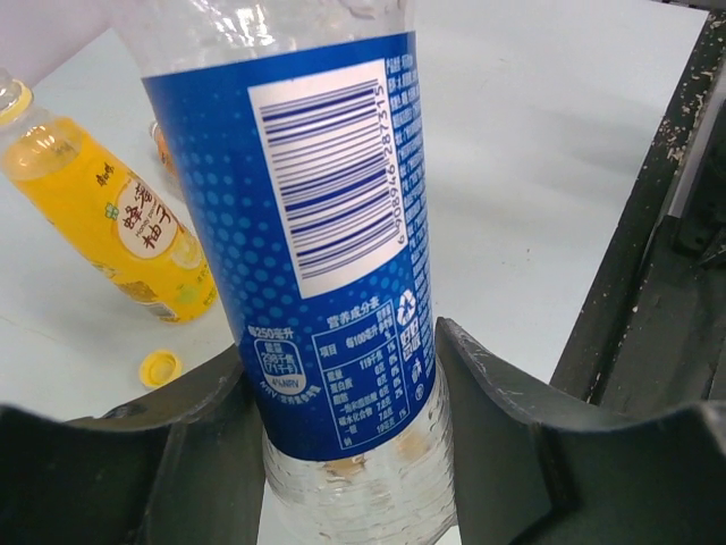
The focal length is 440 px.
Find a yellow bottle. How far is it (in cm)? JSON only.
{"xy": [102, 207], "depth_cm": 26.2}
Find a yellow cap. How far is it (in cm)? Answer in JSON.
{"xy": [160, 368], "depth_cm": 35.4}
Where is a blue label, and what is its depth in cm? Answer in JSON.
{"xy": [296, 147], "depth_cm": 7.5}
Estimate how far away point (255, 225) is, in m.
0.080
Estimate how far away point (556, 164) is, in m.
0.413
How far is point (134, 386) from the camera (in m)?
0.352
